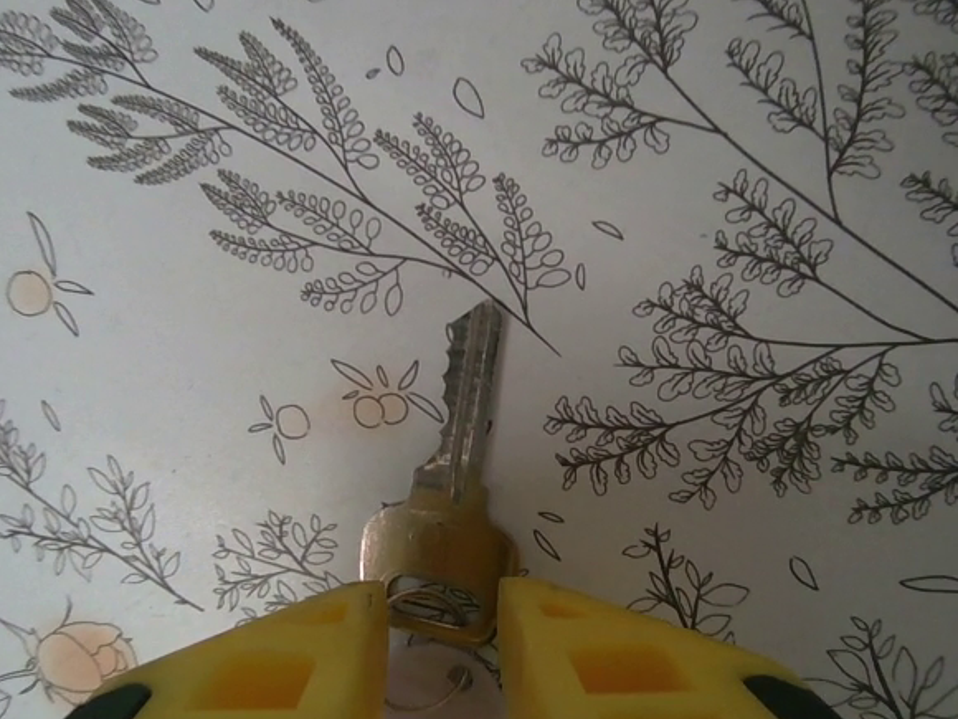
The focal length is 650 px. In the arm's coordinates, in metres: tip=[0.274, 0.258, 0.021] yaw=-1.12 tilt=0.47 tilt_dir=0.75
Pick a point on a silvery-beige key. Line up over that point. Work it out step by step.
Silvery-beige key: pixel (435, 546)
Spot straight below the gripper: (448, 591)
Offset right in the picture: about -0.002 m
Offset up in the picture: about 0.007 m
Picture right, in the arm's axes = (cos(yaw), sin(yaw)) = (cos(-1.12), sin(-1.12)) = (0.436, -0.900)
Picture up, in the arm's axes = (-sin(yaw), cos(yaw)) = (0.900, 0.436)
Move = offset right * picture right + offset up * picture up = -0.002 * (0.436, -0.900) + 0.007 * (0.900, 0.436) = (0.005, 0.005) m
Target = tip + move = (0.274, 0.258) + (0.005, 0.005) = (0.279, 0.263) m
Distance to move = sqrt(0.005^2 + 0.005^2) = 0.007 m
Lined up already (within 0.02 m)? 0.007 < 0.02, so yes
